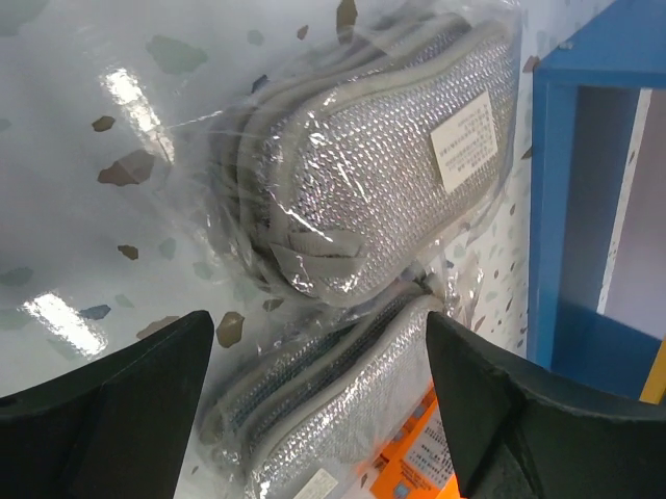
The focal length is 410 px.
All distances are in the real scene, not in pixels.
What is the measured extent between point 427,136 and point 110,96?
117 mm

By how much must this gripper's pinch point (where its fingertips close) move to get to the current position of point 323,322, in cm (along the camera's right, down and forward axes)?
(-0.1, 1.4, 7.7)

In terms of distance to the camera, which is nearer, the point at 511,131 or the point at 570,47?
the point at 511,131

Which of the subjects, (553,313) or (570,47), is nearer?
(570,47)

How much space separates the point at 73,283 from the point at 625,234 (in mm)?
774

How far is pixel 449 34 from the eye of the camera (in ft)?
0.555

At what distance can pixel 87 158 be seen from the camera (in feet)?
0.463

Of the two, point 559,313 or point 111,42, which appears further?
point 559,313

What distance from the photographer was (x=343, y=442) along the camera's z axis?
0.210 metres

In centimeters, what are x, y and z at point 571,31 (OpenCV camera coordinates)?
(18.6, -17.8, 32.2)

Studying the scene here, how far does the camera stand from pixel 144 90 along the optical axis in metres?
0.144

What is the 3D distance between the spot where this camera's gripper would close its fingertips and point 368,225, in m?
0.042

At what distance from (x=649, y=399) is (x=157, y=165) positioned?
1.711ft

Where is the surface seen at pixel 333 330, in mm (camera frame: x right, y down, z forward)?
(-3, 42, 221)

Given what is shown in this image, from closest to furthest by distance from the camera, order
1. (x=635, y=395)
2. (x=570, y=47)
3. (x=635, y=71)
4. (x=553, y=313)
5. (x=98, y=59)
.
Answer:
(x=98, y=59) < (x=635, y=71) < (x=570, y=47) < (x=553, y=313) < (x=635, y=395)

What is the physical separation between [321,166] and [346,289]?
0.052 meters

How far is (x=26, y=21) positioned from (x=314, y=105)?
0.088 m

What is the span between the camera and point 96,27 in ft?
0.425

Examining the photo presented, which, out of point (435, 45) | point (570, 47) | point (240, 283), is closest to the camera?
point (435, 45)

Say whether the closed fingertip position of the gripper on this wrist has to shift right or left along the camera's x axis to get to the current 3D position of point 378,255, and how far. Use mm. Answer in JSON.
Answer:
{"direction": "right", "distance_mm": 24}

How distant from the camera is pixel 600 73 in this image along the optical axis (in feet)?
0.906

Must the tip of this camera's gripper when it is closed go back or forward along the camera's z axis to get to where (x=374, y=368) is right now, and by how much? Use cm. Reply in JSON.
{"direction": "forward", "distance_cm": 6.1}

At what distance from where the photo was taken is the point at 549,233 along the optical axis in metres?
0.416

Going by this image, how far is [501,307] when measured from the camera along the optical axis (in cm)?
43.1

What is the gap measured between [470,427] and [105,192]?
5.69 inches

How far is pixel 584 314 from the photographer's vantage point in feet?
2.044

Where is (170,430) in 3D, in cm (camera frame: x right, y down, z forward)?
(-4.7, 4.9, 11.1)
